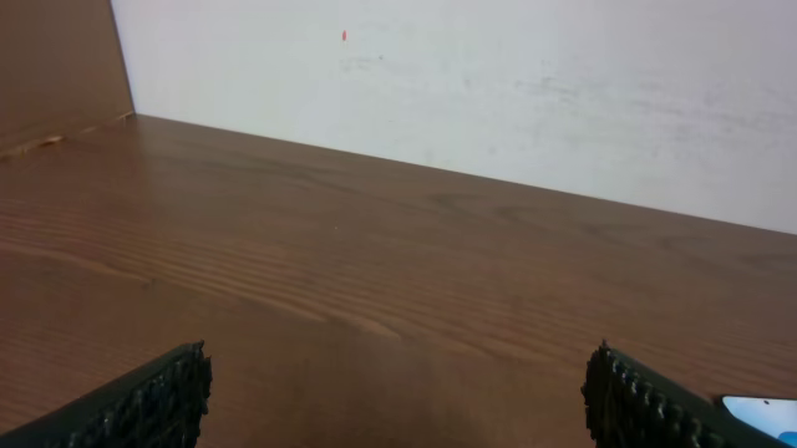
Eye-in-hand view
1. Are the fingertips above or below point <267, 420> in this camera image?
Above
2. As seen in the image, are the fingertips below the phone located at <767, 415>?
No
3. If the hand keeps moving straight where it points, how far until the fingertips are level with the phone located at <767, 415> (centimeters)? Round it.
13cm
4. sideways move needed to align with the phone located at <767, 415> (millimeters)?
Right by 263mm
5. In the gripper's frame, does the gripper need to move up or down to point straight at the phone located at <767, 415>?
Down
